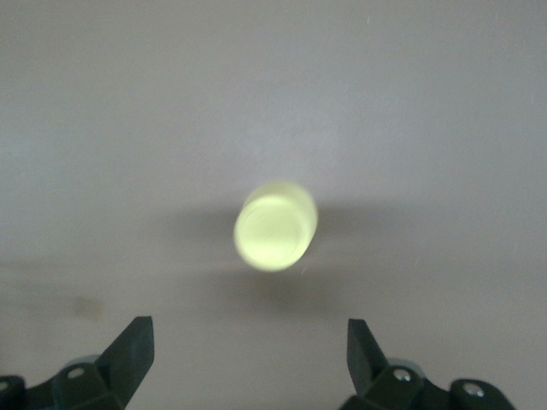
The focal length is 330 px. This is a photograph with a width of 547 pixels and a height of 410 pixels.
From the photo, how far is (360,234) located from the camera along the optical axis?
0.33m

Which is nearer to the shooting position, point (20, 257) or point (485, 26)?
point (485, 26)

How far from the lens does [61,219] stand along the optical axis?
1.132 ft

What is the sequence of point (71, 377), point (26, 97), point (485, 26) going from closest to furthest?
point (71, 377), point (485, 26), point (26, 97)

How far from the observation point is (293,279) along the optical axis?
0.33 m

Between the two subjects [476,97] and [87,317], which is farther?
[87,317]

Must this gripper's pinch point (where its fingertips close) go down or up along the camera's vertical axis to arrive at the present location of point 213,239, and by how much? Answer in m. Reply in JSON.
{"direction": "up", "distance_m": 0.026}

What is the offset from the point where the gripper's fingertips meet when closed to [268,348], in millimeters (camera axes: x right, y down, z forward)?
(4, 88, 179)

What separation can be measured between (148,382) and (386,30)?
1.421 feet

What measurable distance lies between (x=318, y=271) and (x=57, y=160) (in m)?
0.29

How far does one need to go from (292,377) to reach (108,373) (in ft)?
0.90

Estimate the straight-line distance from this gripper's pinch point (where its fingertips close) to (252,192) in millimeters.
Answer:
181

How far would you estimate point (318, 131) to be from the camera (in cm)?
31.9

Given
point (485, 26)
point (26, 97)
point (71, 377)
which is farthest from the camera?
point (26, 97)

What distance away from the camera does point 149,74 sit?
12.81 inches

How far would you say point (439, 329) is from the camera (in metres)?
0.33

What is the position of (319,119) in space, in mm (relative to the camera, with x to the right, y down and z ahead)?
(42, -84, 318)

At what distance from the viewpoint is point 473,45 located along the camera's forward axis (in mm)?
303

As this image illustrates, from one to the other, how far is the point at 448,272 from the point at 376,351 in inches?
9.58

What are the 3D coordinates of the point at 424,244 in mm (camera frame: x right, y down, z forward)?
(145, 38, 322)

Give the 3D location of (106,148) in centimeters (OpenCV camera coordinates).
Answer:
(-17.2, -5.9, 33.5)

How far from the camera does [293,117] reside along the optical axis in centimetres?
32.0

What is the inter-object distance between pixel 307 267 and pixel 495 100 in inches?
9.36

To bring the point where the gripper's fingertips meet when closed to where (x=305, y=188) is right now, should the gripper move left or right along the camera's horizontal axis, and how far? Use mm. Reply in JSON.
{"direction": "right", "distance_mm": 40}

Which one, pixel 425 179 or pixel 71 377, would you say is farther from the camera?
pixel 425 179

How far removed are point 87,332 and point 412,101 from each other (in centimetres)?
41.1

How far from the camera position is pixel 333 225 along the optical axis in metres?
0.33
